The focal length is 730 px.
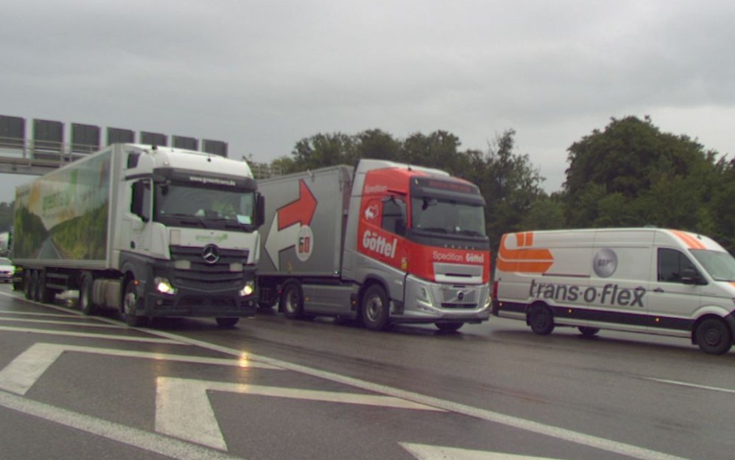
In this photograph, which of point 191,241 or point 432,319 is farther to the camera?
point 432,319

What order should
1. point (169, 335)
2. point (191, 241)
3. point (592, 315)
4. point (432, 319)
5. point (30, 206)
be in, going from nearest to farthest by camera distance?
point (169, 335)
point (191, 241)
point (592, 315)
point (432, 319)
point (30, 206)

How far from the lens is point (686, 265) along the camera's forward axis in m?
14.8

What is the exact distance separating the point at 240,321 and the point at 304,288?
3.02 meters

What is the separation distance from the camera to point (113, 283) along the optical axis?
16819 millimetres

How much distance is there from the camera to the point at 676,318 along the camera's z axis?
48.5 feet

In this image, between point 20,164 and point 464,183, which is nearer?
point 464,183

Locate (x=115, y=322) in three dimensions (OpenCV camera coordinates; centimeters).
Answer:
(-524, 187, 1550)

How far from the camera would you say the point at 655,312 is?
15.1 meters

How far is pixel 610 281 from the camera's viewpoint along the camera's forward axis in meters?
16.1

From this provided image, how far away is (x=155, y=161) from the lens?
15.4 metres

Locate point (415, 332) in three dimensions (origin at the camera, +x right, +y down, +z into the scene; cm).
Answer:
(99, 203, 1493)

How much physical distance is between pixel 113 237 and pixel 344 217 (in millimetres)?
5332

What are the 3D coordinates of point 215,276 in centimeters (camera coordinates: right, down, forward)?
(-319, 96, 1560)

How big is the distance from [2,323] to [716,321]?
541 inches

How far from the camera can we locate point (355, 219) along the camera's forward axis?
17.5m

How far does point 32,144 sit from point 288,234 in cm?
2511

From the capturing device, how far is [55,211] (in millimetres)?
22003

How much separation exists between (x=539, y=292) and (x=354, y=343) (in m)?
7.00

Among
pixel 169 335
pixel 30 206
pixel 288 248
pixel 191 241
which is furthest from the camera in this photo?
pixel 30 206

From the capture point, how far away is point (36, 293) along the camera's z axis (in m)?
23.8

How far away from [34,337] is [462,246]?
29.2 ft
